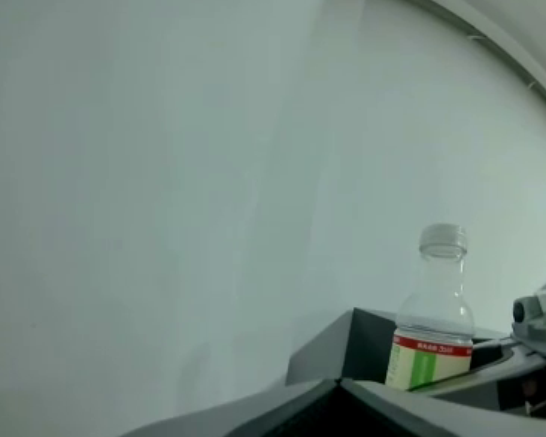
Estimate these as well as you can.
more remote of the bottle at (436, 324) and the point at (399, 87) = The point at (399, 87)
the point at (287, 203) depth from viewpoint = 586 mm
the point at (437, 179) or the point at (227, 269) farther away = The point at (437, 179)
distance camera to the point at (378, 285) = 600 mm
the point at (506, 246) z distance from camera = 632 mm
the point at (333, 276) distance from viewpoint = 606 mm
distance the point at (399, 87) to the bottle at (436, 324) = 957 mm
